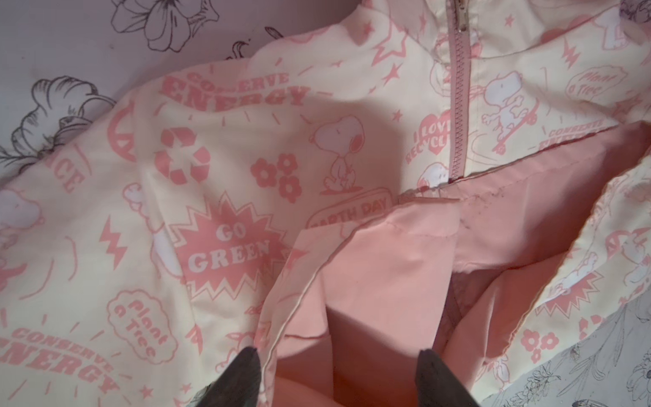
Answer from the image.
Q: Quick one: the surface at <79, 364> or the surface at <441, 208>, which is farther out from the camera?
A: surface at <79, 364>
Q: How far is the surface at <125, 350> away from the slider at pixel <460, 13>? [centimetres] Leave out the unit.
A: 30.9
Q: Which is closest to the camera between the slider at pixel <460, 13> and the surface at <499, 249>?
A: slider at pixel <460, 13>
Q: I want the one farther from the camera, the surface at <382, 278> or the zipper at pixel <458, 105>.
A: zipper at pixel <458, 105>
